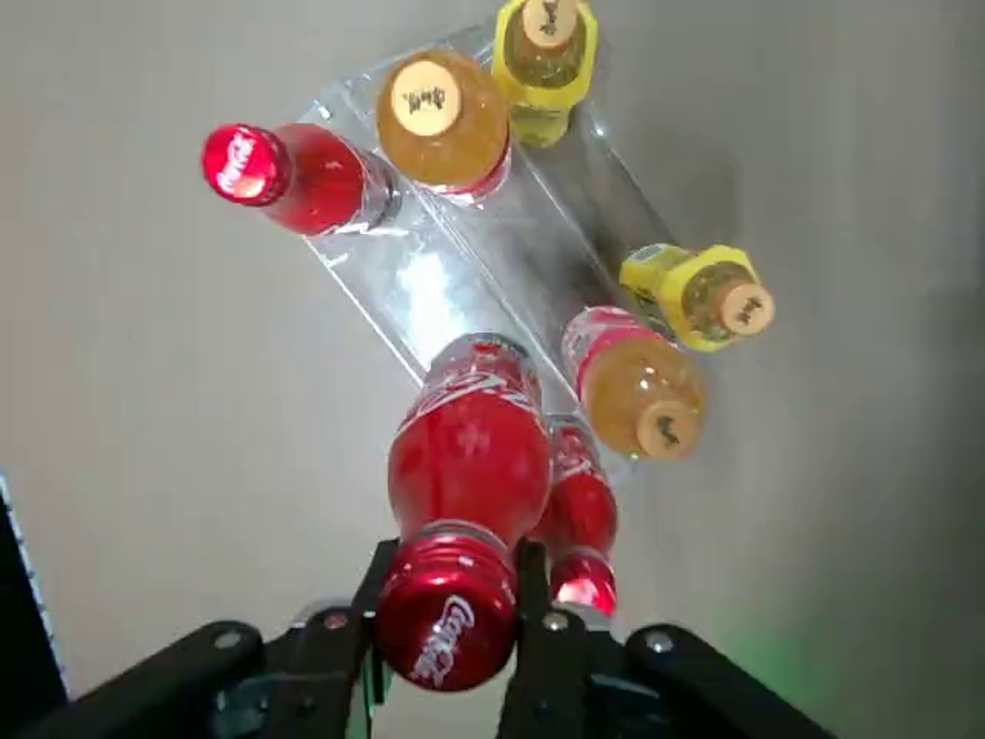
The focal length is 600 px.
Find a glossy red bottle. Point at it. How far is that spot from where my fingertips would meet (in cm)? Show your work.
Where the fingertips would meet: pixel (463, 572), depth ≈ 15.6 cm
Glossy red bottle: pixel (470, 453), depth ≈ 15.9 cm
Ahead = object depth - fingertip depth = 15.9 - 15.6 = 0.3 cm
Right of the fingertips ≈ 0.2 cm
Down from the fingertips ≈ -3.1 cm
Distance = √(ahead² + right² + down²) = √(0.3² + 0.2² + (-3.1)²) = 3.1 cm
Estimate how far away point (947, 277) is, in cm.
53.8
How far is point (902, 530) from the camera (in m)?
0.596
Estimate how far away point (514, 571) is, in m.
0.132
